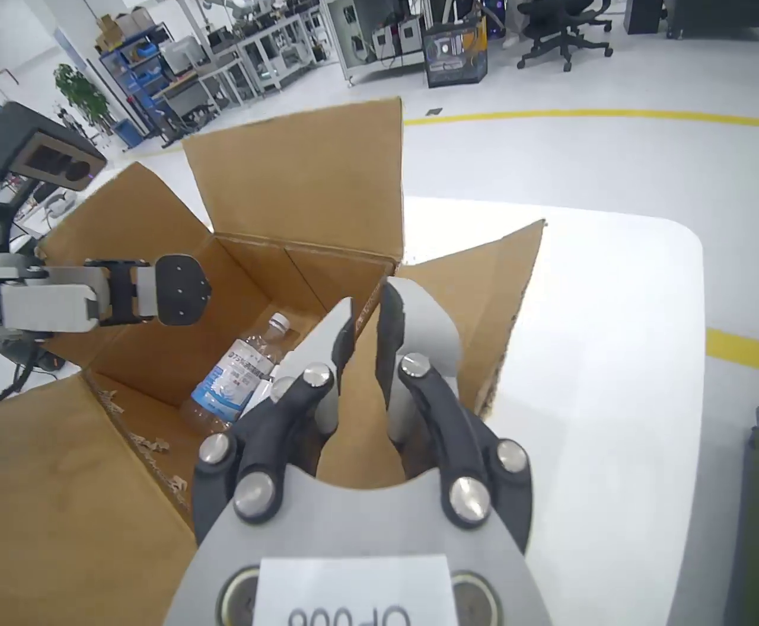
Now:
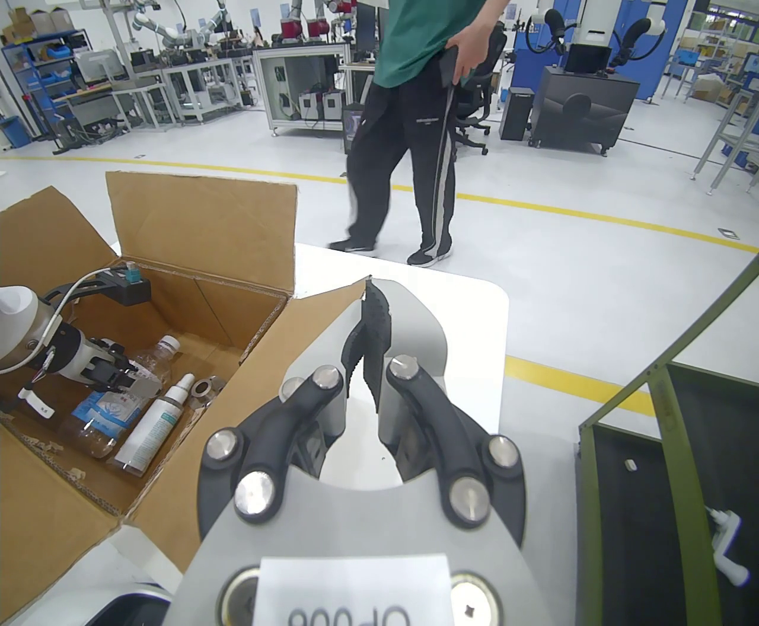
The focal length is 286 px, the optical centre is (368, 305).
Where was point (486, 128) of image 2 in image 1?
[606, 23]
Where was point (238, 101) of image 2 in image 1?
[311, 59]
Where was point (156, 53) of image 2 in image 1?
[229, 28]
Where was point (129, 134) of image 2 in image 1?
[220, 117]
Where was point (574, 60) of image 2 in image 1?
out of view
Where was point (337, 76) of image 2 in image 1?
[411, 1]
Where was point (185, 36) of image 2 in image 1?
[252, 3]
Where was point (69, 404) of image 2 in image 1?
[188, 386]
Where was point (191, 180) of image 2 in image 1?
[264, 125]
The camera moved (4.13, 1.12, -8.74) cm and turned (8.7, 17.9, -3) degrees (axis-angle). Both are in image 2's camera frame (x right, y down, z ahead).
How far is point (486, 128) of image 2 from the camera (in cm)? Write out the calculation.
In image 1: (606, 23)
Lens distortion: too large to triangulate
Depth by eye ≈ 291.7 cm
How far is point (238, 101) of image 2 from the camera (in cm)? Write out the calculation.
In image 1: (311, 59)
Lens distortion: too large to triangulate
Depth by eye ≈ 432.5 cm
